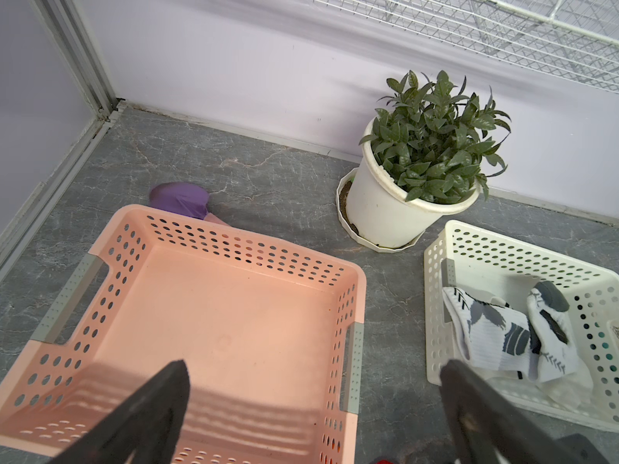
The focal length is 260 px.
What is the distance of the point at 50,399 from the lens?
247 mm

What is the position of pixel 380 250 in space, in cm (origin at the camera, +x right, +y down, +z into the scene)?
(11.6, 2.8, 42.9)

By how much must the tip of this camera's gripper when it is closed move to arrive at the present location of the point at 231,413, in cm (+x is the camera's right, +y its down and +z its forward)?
(-8.7, 14.2, 20.0)

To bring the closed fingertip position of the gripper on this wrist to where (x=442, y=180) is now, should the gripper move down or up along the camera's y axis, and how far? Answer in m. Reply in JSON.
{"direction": "up", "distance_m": 0.106}

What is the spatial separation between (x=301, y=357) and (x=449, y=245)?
24.9cm

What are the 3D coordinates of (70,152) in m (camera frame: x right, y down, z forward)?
(-0.410, -0.129, 0.444)

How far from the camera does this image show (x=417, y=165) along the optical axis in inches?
12.28

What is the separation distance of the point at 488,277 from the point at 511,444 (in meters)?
0.466

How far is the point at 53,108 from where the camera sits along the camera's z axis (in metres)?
0.408

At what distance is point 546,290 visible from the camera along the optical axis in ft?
1.295

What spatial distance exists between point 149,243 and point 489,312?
18.20 inches

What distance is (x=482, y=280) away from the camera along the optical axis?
44.6 cm

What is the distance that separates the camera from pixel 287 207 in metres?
0.442

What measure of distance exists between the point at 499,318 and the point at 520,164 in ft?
1.127

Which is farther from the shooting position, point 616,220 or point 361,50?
point 616,220

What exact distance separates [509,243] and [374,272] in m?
0.217

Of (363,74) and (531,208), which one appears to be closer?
(363,74)

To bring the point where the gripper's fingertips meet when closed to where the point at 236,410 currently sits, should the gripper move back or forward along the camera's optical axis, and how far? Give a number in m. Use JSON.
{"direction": "forward", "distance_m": 0.203}

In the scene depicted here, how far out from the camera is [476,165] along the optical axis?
0.999 feet

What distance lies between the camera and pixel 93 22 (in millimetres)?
396

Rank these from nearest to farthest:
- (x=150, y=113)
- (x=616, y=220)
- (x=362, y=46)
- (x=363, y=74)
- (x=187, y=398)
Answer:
(x=187, y=398), (x=362, y=46), (x=363, y=74), (x=150, y=113), (x=616, y=220)

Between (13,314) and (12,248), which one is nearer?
(13,314)

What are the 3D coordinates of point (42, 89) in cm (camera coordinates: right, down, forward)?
(-39.9, -20.0, 38.6)

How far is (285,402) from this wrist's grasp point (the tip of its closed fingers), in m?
0.258

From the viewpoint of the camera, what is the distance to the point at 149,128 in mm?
462

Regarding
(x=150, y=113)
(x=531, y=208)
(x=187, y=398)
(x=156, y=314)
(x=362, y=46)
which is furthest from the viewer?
(x=531, y=208)

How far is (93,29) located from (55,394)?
1.572ft
